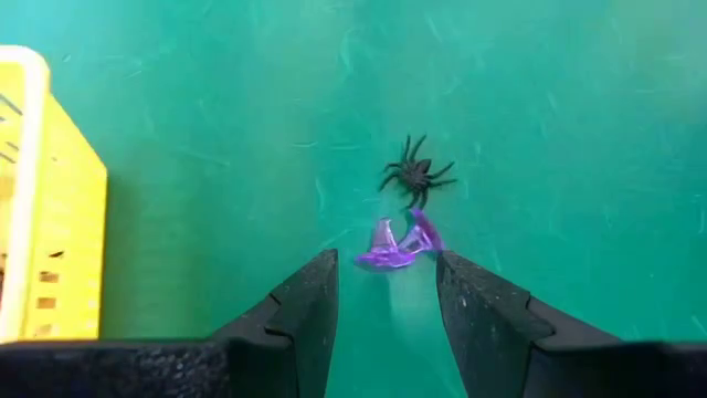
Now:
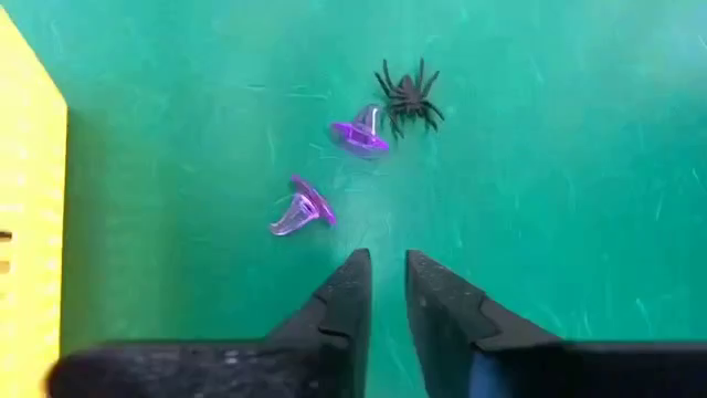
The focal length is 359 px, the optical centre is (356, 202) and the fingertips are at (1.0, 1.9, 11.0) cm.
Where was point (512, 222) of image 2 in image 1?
[551, 250]
